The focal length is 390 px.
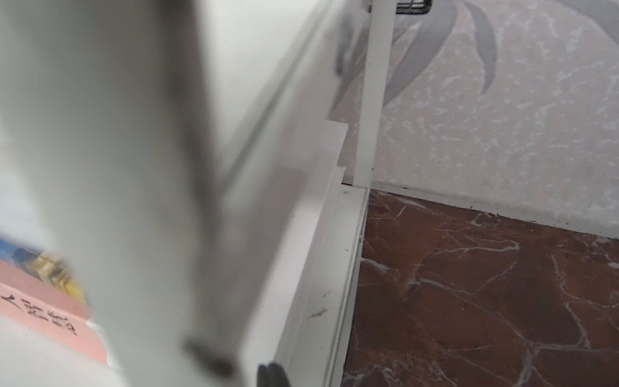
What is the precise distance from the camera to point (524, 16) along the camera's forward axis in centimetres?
41.4

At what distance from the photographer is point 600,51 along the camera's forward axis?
1.382 ft

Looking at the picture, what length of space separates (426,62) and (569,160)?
187mm

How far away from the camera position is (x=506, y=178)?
531 mm

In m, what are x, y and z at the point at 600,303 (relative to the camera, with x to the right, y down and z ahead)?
(0.263, 0.091, 0.442)

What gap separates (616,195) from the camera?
0.51 m

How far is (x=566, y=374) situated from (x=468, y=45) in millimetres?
291

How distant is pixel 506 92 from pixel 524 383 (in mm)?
263

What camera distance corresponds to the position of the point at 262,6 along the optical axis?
6.6cm

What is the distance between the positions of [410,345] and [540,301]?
13.7cm

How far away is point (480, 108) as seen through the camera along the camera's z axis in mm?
484

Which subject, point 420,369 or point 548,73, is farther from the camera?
point 548,73

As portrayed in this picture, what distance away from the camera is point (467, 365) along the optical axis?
39.1 centimetres

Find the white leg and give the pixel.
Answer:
[109, 96]

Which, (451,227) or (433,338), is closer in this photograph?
(433,338)

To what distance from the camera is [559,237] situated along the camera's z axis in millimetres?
491

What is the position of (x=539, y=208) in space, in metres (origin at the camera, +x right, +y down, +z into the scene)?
(0.269, 0.011, 0.544)

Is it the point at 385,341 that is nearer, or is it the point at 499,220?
the point at 385,341
